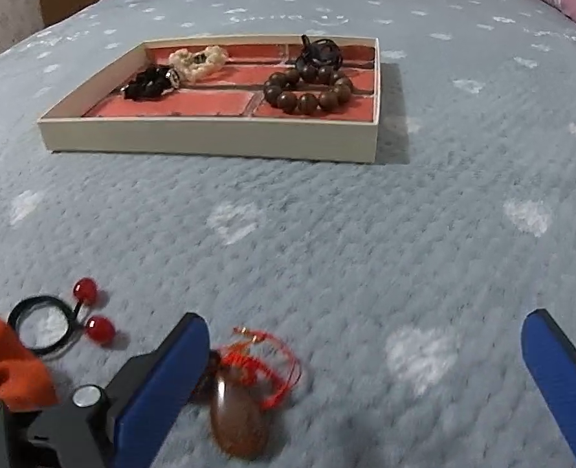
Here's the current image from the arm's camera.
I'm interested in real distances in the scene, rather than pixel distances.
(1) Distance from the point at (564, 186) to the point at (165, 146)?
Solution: 12.9in.
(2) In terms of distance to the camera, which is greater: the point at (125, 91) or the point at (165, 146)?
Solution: The point at (125, 91).
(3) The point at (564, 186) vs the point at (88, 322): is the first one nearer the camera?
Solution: No.
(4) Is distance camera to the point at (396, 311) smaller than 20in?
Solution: Yes.
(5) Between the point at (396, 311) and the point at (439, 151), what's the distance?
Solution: 6.5in.
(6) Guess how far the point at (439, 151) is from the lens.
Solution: 11.9in.
